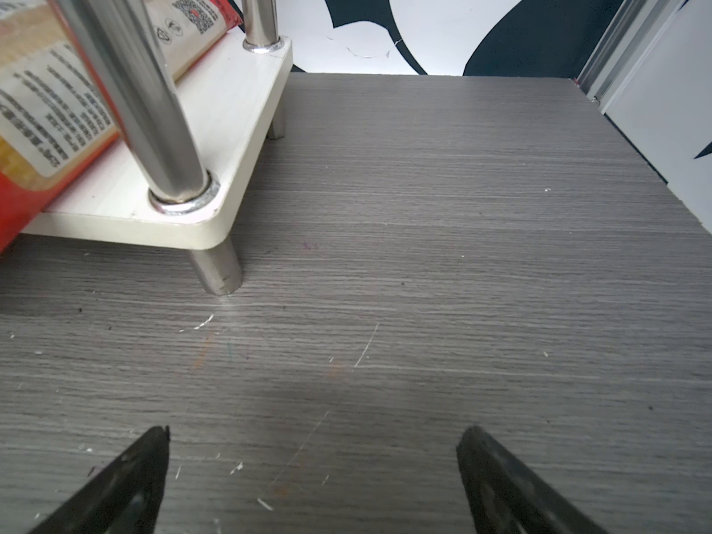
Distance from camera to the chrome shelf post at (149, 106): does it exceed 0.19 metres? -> no
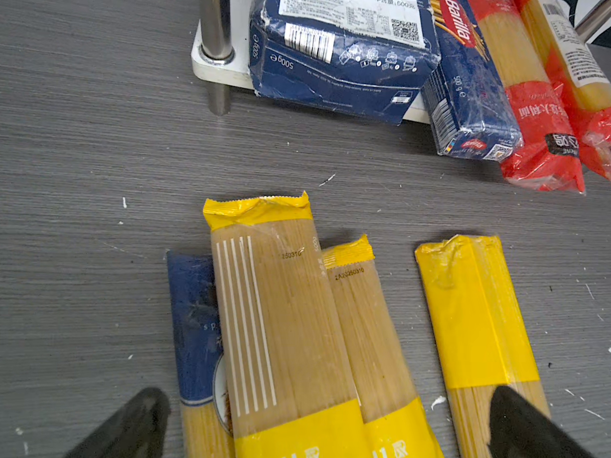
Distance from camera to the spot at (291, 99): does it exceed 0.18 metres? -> yes
